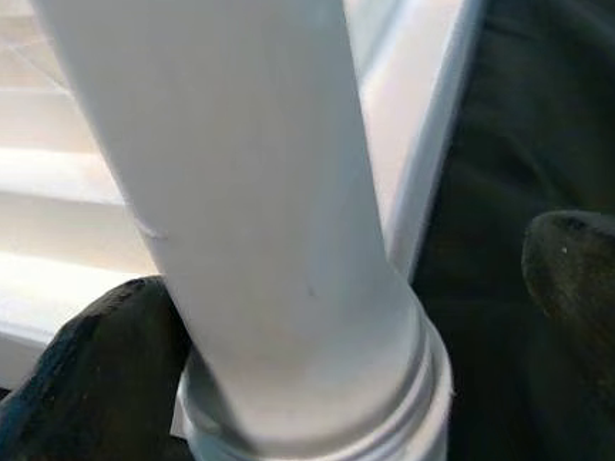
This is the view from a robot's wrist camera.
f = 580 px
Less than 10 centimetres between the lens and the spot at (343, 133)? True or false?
true

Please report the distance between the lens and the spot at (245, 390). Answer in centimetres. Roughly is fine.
~9 centimetres

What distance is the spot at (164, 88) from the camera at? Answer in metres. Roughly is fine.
~0.06 metres

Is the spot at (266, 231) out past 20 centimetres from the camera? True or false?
false

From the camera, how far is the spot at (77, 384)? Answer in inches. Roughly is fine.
~3 inches

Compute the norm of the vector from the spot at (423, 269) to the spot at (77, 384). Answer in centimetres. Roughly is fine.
~14 centimetres

